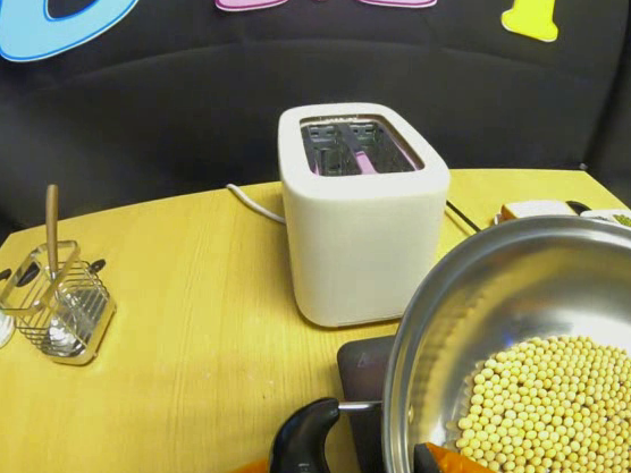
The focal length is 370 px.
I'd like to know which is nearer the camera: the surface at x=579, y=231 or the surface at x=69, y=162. Between the surface at x=69, y=162 and the surface at x=579, y=231, the nearer to the camera turns out to be the surface at x=579, y=231.
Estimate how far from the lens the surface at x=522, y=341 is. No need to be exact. From the lens, the surface at x=522, y=341 is about 19 centimetres away.
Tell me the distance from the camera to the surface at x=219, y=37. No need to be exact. From the viewpoint of this photo, the surface at x=219, y=37 is 51 centimetres away.
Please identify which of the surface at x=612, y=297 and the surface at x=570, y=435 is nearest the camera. Looking at the surface at x=612, y=297 and the surface at x=570, y=435, what sits nearer the lens is the surface at x=570, y=435.
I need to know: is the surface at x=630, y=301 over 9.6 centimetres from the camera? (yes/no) Yes
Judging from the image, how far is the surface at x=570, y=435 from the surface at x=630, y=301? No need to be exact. A string stretched from the surface at x=570, y=435 to the surface at x=630, y=301 would measure 12 centimetres.
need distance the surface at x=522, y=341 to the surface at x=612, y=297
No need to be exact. The distance of the surface at x=522, y=341 from the surface at x=612, y=297 is about 8 centimetres.
